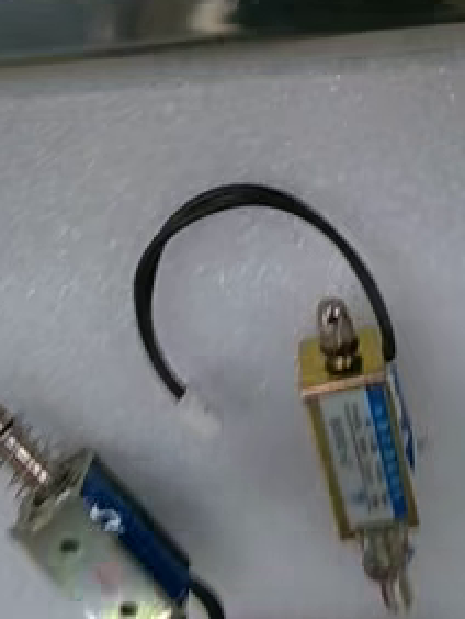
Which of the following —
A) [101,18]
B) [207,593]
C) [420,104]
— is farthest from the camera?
[207,593]

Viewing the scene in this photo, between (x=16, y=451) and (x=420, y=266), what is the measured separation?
0.07 m

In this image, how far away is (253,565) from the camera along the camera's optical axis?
161mm

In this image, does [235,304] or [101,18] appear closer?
[101,18]

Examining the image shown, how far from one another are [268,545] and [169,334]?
0.148 ft

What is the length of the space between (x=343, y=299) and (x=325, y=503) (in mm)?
39

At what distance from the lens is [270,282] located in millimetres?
138

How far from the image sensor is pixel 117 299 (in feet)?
0.46

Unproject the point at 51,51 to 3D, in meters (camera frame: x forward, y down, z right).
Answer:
(0.100, -0.030, -0.021)

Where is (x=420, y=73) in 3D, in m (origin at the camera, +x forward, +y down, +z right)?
(0.124, -0.035, 0.028)

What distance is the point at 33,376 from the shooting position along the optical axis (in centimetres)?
14.7

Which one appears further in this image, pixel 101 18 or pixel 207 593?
pixel 207 593

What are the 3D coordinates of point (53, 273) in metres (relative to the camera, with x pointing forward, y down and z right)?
(0.140, -0.006, -0.028)

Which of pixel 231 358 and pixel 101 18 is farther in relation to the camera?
pixel 231 358

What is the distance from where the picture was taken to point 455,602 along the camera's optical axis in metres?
0.16

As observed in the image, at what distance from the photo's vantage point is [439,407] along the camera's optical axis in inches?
5.73

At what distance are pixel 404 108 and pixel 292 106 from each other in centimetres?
1.7

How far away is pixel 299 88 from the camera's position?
126 mm

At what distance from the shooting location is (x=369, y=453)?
0.460 feet

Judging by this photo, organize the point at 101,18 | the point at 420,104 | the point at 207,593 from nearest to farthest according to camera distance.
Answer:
the point at 101,18, the point at 420,104, the point at 207,593

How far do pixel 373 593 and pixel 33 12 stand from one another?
0.390ft

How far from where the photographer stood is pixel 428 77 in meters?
0.12

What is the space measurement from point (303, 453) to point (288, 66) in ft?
0.22
